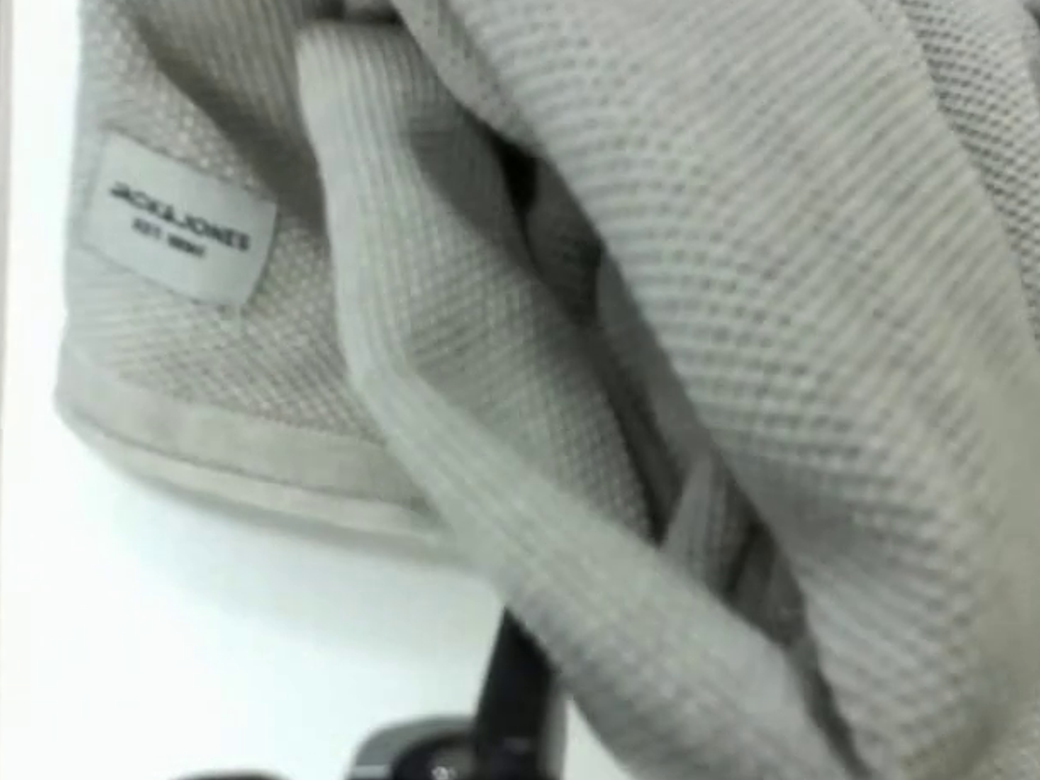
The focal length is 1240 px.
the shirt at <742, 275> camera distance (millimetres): 135
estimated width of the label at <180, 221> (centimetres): 1.9
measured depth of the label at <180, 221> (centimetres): 19.9
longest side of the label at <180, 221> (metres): 0.030
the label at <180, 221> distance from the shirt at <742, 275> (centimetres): 10.8
